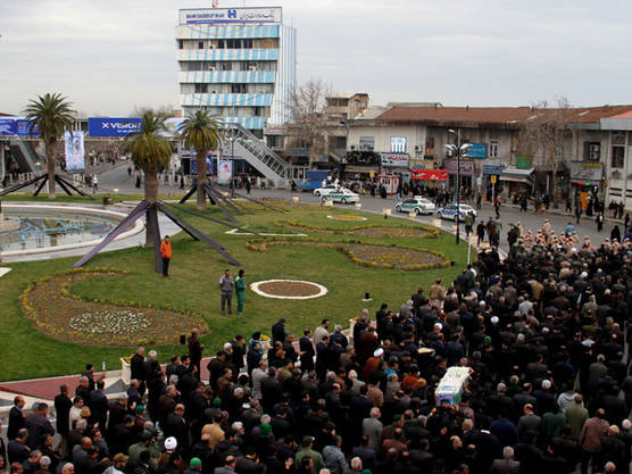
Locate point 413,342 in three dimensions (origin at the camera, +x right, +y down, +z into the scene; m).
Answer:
(2.30, 2.51, 16.64)

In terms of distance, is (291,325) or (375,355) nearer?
(375,355)

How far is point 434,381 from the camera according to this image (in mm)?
14462

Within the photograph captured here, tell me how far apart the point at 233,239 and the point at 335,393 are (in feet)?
83.9

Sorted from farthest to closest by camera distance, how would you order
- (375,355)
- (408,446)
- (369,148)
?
(369,148) > (375,355) > (408,446)

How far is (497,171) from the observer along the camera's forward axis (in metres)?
66.4

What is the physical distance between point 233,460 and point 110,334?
11774mm

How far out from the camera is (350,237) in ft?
132

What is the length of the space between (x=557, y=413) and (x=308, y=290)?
15322 mm

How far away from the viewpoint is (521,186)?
6545 cm

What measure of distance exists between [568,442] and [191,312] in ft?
47.1

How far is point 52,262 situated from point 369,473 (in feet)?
73.6

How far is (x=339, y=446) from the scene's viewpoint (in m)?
11.5

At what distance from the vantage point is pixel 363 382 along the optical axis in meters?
14.9

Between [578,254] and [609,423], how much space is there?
14911mm

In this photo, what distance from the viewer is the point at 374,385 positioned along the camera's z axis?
45.5ft

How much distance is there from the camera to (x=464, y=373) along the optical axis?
14.3m

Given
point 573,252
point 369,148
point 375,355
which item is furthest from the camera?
point 369,148

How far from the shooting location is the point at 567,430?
12439 millimetres

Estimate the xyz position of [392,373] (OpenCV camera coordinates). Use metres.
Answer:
(1.56, 2.79, 14.33)

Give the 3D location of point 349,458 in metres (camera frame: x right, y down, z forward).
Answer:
(0.61, 4.04, 12.70)

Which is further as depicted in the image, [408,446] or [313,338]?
[313,338]

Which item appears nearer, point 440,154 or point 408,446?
point 408,446
